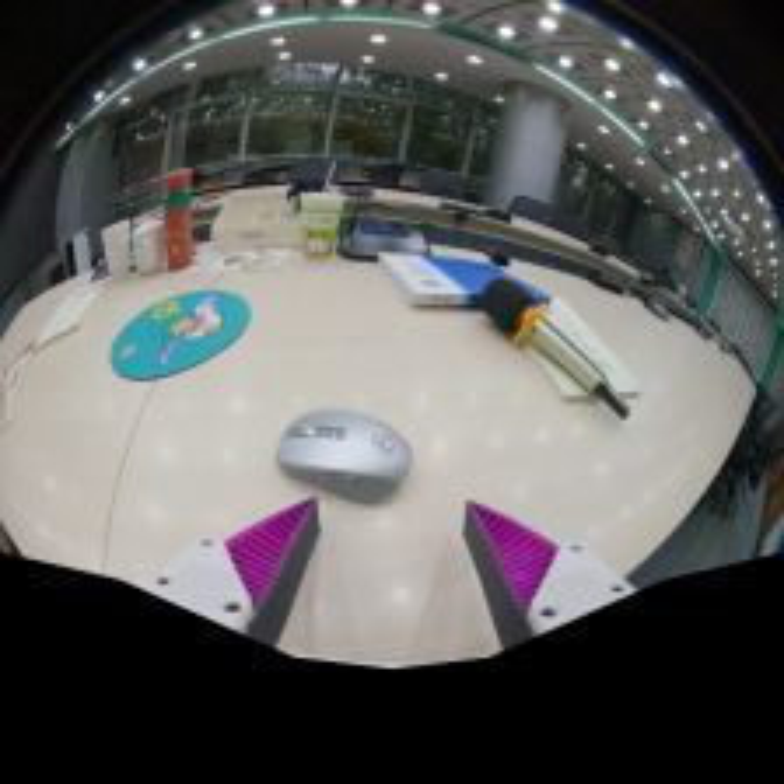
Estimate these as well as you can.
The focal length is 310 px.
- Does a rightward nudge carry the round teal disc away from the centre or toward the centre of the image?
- Toward the centre
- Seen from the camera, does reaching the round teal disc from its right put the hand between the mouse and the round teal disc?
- Yes
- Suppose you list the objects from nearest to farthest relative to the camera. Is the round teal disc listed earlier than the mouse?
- No
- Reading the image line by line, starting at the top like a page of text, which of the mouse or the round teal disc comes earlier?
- The round teal disc
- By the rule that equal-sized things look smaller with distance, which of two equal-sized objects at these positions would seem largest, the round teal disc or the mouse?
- The mouse
